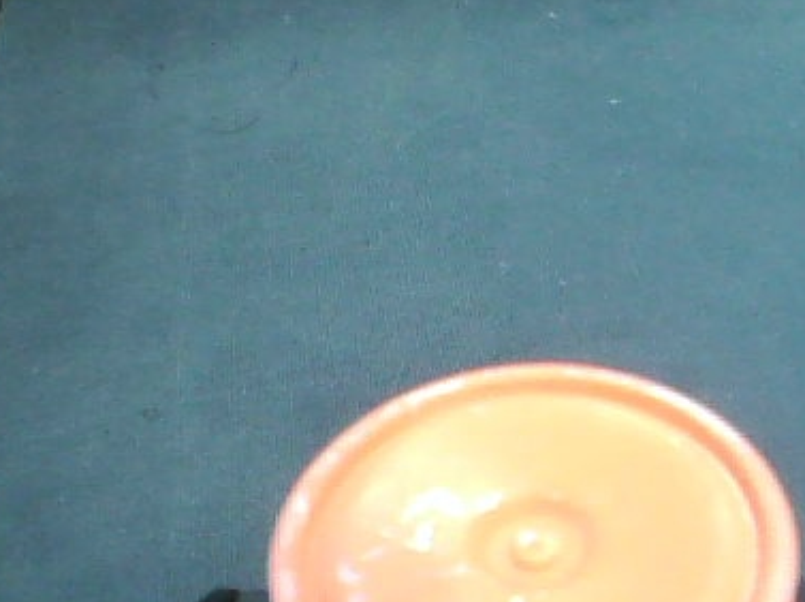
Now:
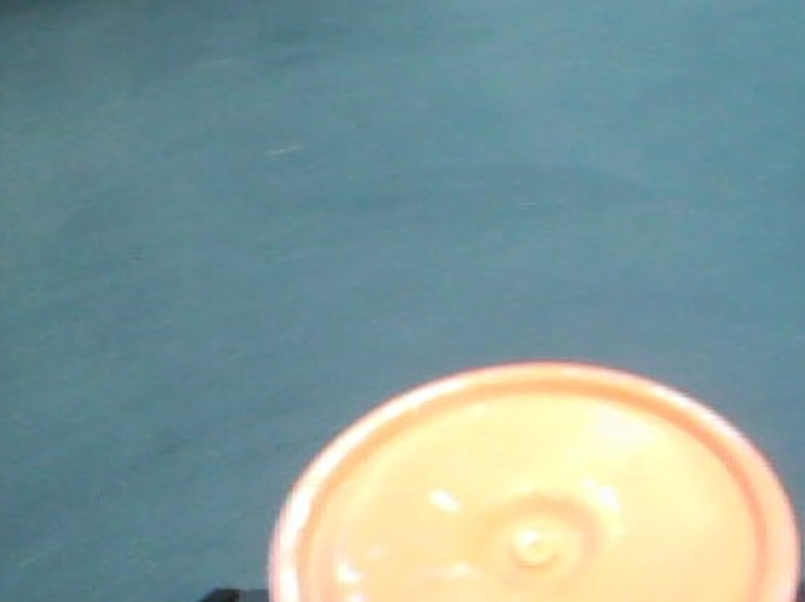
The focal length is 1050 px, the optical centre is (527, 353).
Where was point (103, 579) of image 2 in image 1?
hidden
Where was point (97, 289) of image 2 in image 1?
[428, 206]
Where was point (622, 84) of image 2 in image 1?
out of view
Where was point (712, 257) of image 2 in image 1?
out of view
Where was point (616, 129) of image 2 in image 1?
out of view
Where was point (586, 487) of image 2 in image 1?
moved
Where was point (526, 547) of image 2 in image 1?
moved
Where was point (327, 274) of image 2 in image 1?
[641, 223]
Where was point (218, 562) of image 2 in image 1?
hidden
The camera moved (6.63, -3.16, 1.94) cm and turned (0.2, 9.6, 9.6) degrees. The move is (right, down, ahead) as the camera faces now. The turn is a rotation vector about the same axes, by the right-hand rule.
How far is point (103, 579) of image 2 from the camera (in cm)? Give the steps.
Same point in image 1: hidden, so can't triangulate
Depth ≈ 49.2 cm
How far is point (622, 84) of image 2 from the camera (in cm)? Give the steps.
Same point in image 1: out of view, so can't triangulate
Depth ≈ 76.6 cm
